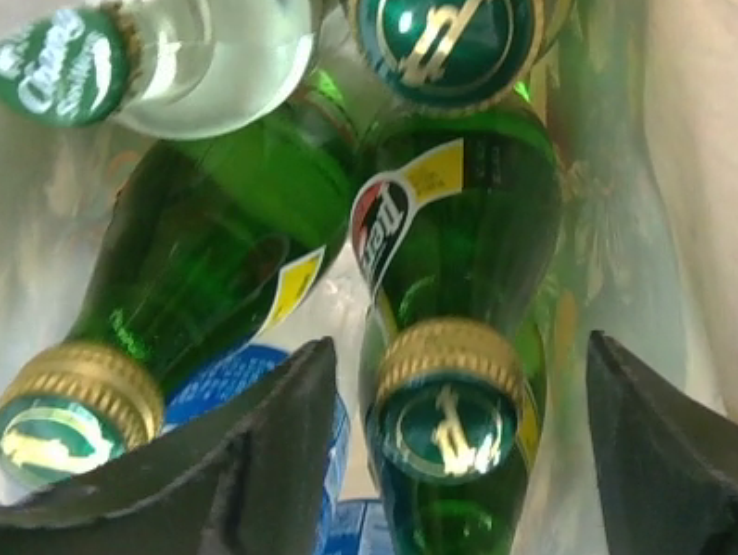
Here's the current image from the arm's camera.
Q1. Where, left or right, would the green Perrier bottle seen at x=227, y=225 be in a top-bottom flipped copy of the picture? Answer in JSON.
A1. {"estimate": "left"}

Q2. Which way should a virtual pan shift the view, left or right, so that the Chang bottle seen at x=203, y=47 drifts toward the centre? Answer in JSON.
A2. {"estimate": "left"}

